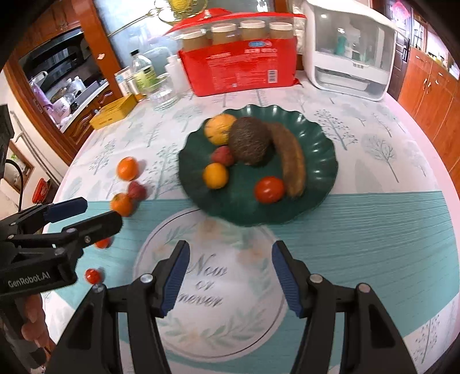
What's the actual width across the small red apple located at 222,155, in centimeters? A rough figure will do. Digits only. 3
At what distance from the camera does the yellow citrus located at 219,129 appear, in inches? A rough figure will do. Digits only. 10
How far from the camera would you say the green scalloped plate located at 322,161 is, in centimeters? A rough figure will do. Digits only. 22
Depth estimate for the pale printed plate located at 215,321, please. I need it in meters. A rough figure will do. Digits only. 0.16
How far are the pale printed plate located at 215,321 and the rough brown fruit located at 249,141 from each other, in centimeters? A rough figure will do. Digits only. 22
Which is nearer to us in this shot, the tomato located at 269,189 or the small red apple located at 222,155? tomato
